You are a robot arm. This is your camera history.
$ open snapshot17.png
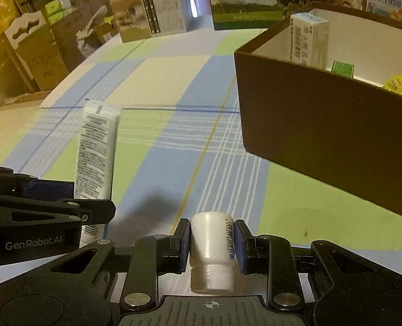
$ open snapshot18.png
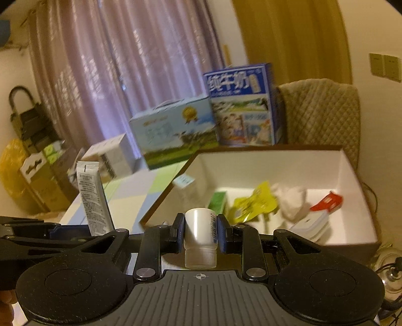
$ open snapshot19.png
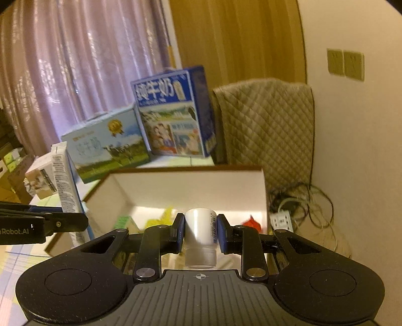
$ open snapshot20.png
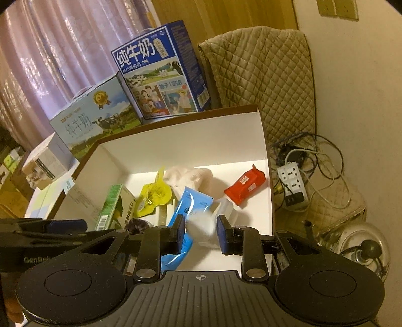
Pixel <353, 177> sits 556mm from the camera.
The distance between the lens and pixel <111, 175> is 411mm.
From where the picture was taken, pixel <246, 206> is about 290mm away.
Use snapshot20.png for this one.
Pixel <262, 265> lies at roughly 62mm from the camera.
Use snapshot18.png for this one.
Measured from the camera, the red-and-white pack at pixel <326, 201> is 319mm away.
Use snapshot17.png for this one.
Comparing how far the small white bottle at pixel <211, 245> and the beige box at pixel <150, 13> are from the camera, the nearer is the small white bottle.
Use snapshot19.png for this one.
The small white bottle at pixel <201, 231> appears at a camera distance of 126mm.
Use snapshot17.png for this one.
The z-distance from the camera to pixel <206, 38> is 536mm.
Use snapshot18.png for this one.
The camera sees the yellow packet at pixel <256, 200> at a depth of 374mm.
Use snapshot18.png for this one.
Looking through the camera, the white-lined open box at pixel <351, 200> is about 255mm away.
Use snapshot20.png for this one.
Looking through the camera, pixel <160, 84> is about 498mm away.
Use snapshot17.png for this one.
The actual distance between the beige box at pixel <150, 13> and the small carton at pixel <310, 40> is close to 472mm.
